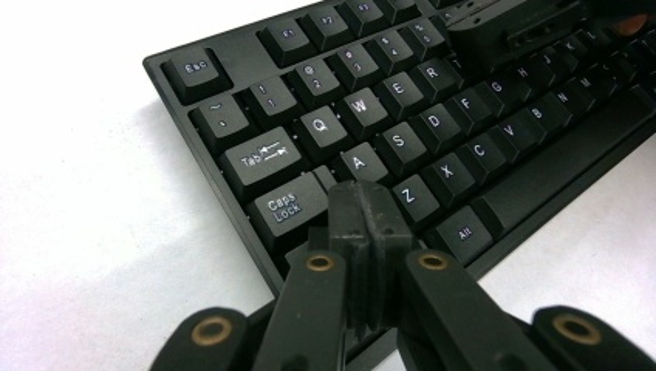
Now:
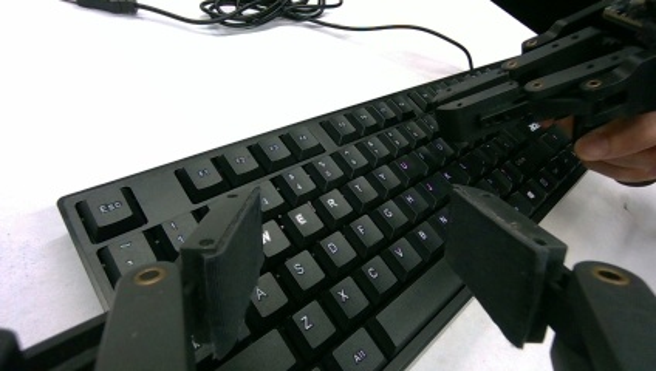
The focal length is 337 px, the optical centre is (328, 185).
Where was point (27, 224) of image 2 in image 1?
[117, 91]
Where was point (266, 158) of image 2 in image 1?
[356, 19]
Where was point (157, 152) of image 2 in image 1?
[231, 19]
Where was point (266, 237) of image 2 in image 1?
[361, 106]
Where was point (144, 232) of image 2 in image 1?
[233, 96]
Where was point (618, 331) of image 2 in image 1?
on the gripper
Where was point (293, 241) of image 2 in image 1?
[390, 112]
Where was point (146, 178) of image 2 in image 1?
[227, 39]
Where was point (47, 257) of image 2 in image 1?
[140, 123]
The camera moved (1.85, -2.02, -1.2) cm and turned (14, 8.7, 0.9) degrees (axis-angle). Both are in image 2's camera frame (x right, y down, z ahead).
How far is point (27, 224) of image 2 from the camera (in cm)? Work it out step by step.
Match in image 1: (117, 91)
Lens distortion: small
With the camera's turn undone = (117, 91) rotated by (-14, -8.7, -0.9) degrees = (47, 174)
Shift in y = 174 - 224 = -50 px
Pixels from centre = 174 - 185 = -11 px
Depth = (focal length * move down - pixels from centre * move ahead) / shift = (337 * (-2.02) - (-11) * (-1.2)) / (-50) = (-680.74 - 13.2) / (-50) = -693.94 / (-50) = 13.9 cm
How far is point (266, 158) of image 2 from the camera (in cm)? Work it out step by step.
Match in image 1: (356, 19)
Lens distortion: small
With the camera's turn undone = (356, 19) rotated by (-14, -8.7, -0.9) degrees = (303, 112)
Shift in y = 112 - 158 = -46 px
Pixels from centre = 112 - 185 = -73 px
Depth = (focal length * move down - pixels from centre * move ahead) / shift = (337 * (-2.02) - (-73) * (-1.2)) / (-46) = (-680.74 - 87.6) / (-46) = -768.34 / (-46) = 16.7 cm
